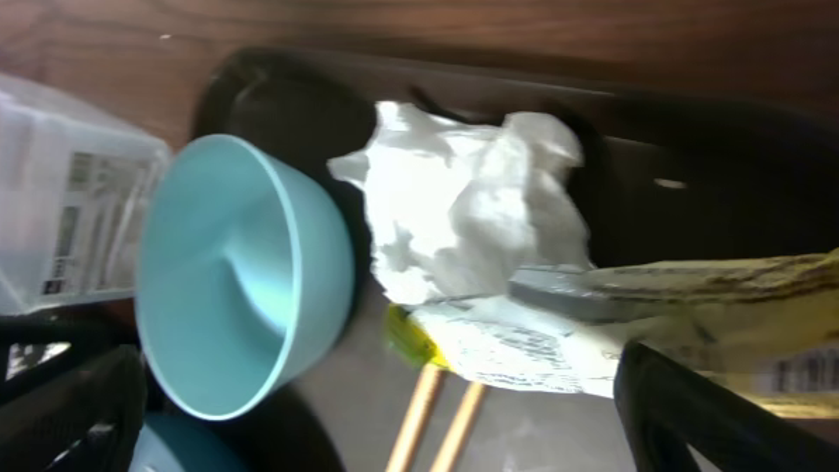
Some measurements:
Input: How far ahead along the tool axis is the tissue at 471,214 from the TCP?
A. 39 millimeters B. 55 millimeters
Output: B
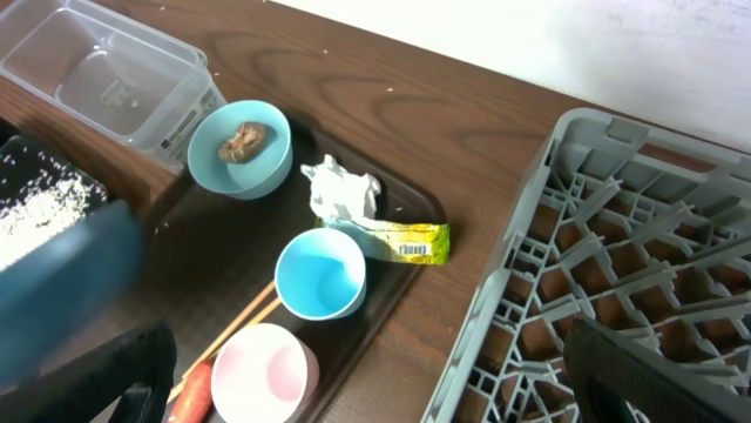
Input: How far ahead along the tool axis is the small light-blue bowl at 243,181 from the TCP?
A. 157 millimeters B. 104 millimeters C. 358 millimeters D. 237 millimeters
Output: C
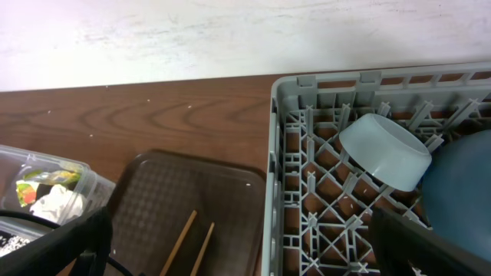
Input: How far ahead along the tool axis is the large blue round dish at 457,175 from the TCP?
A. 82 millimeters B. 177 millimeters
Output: B
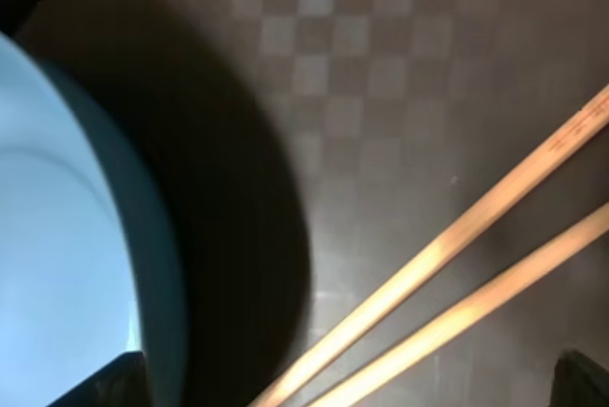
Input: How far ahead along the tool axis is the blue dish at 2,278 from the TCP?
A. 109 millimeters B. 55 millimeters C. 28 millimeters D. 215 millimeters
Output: A
